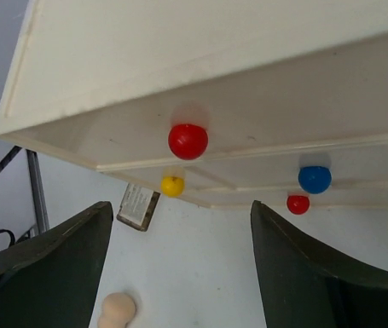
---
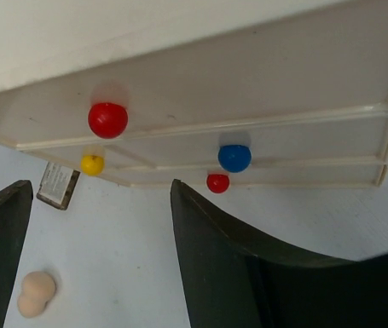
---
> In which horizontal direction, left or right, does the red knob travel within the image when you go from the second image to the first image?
right
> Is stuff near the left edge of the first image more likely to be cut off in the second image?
yes
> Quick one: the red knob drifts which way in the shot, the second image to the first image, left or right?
right
